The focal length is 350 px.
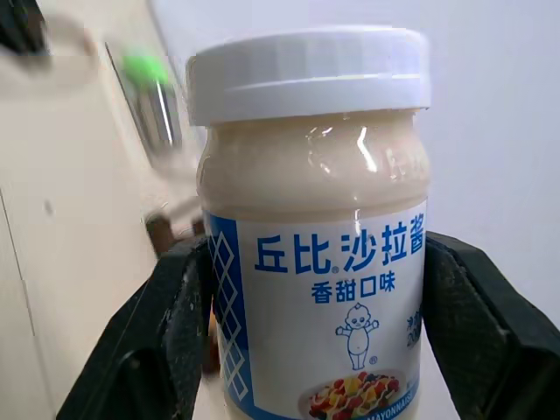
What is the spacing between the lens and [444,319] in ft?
0.26

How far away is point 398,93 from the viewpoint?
0.220ft

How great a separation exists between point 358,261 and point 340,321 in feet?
0.04

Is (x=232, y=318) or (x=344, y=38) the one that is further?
(x=232, y=318)

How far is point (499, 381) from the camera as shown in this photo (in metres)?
0.06

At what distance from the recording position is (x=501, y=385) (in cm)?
6.0

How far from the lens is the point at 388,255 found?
2.80 inches

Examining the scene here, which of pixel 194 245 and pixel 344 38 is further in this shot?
pixel 194 245

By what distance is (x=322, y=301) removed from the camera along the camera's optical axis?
71mm

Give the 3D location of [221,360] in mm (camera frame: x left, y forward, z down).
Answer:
(15, 92, 40)

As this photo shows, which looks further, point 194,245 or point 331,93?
point 194,245

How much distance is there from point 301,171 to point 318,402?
53 mm

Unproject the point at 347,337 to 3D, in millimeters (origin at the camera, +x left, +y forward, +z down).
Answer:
(-15, 73, 27)

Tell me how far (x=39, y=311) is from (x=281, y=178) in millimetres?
302

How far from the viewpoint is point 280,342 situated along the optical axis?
0.247 ft

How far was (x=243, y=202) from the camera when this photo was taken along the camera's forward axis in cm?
6.9

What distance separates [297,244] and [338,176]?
0.60 inches

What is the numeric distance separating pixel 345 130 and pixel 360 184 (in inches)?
0.43

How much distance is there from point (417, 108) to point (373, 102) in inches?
0.60

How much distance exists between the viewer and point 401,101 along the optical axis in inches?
2.68

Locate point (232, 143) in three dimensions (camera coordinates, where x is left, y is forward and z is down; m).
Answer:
(0.009, 0.072, -0.014)
